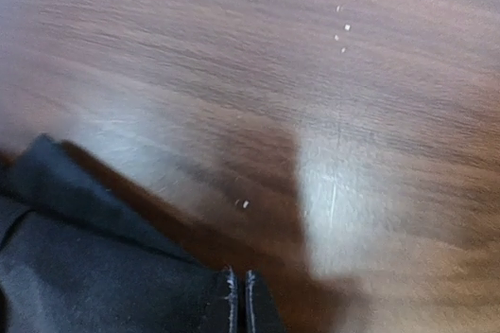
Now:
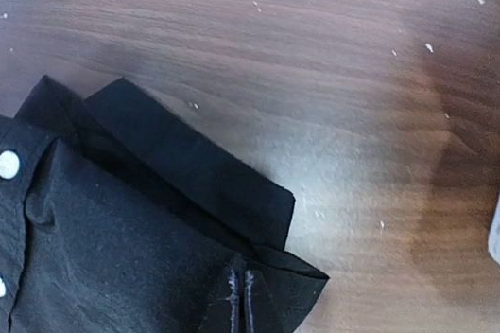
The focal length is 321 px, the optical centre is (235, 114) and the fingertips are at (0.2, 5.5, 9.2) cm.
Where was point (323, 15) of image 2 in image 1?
[433, 66]
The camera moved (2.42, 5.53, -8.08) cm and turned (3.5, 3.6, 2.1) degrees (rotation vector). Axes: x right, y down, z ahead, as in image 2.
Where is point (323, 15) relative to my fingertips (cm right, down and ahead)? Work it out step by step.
In image 1: (433, 66)
Lens distortion: too large to triangulate
Depth by eye ≈ 22.8 cm
Right of the camera ≈ 6.7 cm
Down from the camera ≈ -7.4 cm
Offset = (right, down, depth) - fingertips = (6.7, -7.4, 22.8) - (0.2, 5.5, 9.2) = (6.5, -12.9, 13.6) cm
Between the fingers? no
